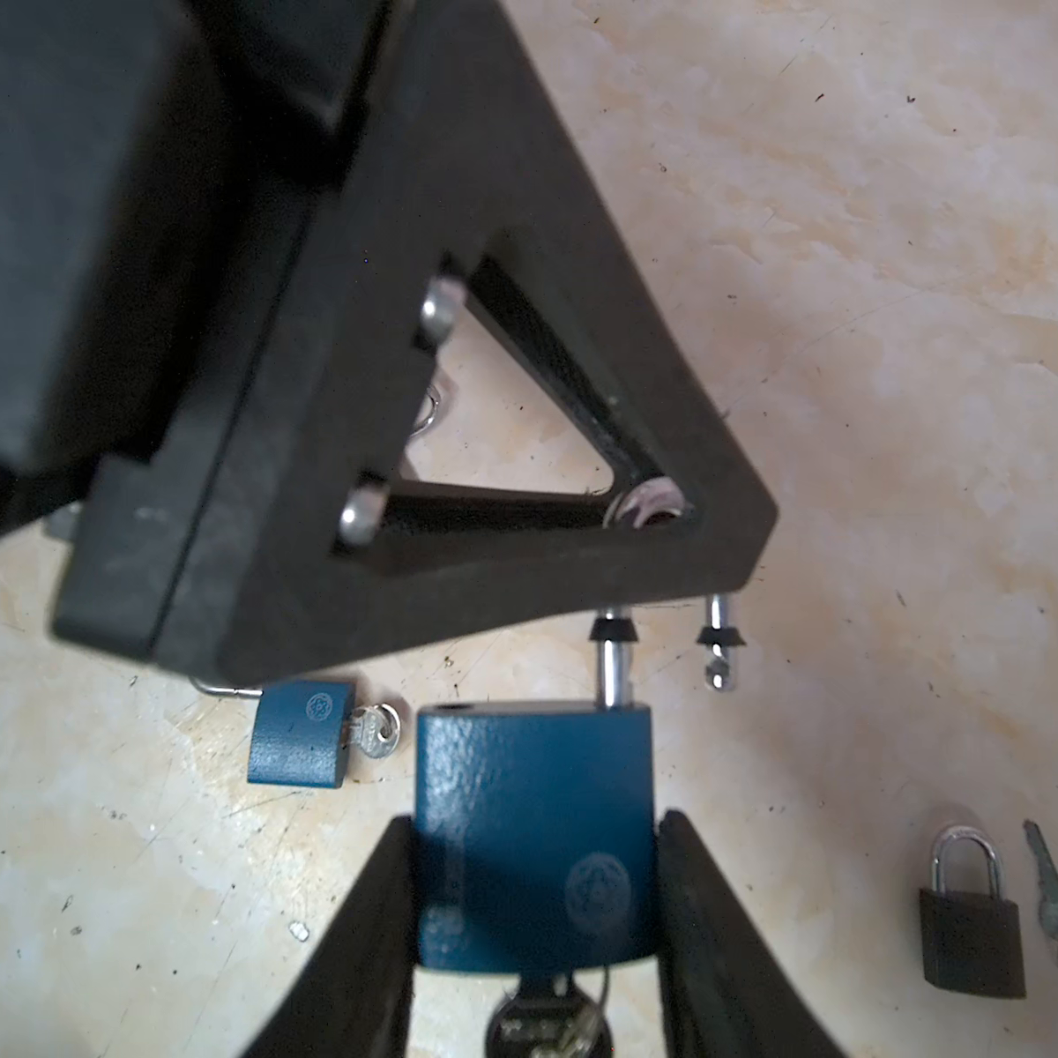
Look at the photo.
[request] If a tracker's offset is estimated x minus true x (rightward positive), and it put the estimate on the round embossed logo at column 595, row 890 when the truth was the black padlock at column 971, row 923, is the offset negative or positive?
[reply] negative
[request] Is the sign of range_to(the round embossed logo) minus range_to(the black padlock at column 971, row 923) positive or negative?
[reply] negative
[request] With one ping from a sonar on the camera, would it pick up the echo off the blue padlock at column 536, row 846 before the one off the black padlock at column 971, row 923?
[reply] yes
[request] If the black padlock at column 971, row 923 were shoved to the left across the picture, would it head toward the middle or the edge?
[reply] the middle
